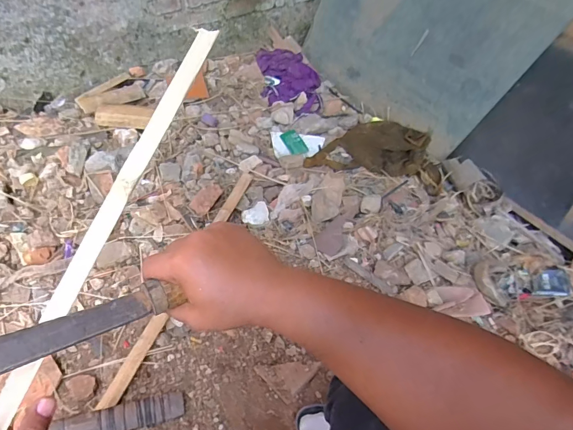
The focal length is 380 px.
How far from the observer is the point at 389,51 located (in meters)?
1.168

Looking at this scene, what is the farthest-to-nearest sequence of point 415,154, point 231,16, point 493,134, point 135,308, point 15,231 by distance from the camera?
point 231,16 > point 415,154 > point 493,134 > point 15,231 > point 135,308

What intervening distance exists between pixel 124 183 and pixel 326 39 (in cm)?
117.4

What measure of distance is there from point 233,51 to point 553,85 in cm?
97.9

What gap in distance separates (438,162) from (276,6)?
0.804 metres

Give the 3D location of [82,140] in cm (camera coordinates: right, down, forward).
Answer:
(-59.5, -21.7, 104.2)

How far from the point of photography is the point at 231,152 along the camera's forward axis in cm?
110.1

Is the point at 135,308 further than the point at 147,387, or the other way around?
the point at 147,387

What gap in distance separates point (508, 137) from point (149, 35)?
3.614ft

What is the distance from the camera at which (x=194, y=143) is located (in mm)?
1095

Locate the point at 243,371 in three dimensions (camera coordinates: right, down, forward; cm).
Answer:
(-9.1, 32.3, 76.9)

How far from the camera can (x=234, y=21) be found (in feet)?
4.303

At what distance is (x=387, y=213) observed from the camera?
3.227ft

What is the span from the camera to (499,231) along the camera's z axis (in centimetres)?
98.8

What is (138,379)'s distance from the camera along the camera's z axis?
731 mm

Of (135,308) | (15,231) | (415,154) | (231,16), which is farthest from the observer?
(231,16)

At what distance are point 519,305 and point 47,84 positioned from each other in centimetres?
144.3

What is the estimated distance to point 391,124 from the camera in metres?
1.209

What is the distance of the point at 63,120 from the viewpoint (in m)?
1.116

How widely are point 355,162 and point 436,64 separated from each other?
340 mm

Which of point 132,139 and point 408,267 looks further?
point 132,139

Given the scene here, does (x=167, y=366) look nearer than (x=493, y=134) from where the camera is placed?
Yes

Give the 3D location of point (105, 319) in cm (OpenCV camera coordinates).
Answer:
(-15.3, 8.8, 30.3)
